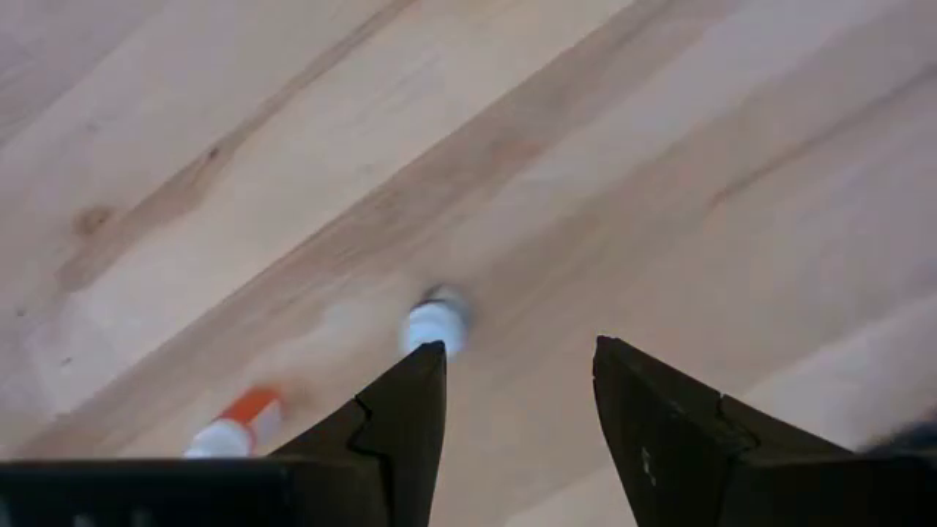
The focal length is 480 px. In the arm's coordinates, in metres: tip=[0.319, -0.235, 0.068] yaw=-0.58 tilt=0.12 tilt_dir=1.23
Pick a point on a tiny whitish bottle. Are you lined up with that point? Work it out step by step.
Tiny whitish bottle: pixel (435, 322)
Where the gripper would land: (506, 281)
Error right in the image ≈ -0.024 m
Error up in the image ≈ -0.010 m
Image right, in the arm's axes = (cos(yaw), sin(yaw)) = (cos(-0.58), sin(-0.58)) = (0.836, -0.548)
Image up, in the arm's axes = (-sin(yaw), cos(yaw)) = (0.548, 0.836)
Move = error right × image right + error up × image up = -0.024 × (0.836, -0.548) + (-0.010) × (0.548, 0.836) = (-0.026, 0.005) m
Goal = tip + move = (0.319, -0.235) + (-0.026, 0.005) = (0.293, -0.230) m
Distance to move = √((-0.026)² + 0.005²) = 0.026 m
Lined up (within 0.02 m)? 0.026 ≥ 0.02, so no
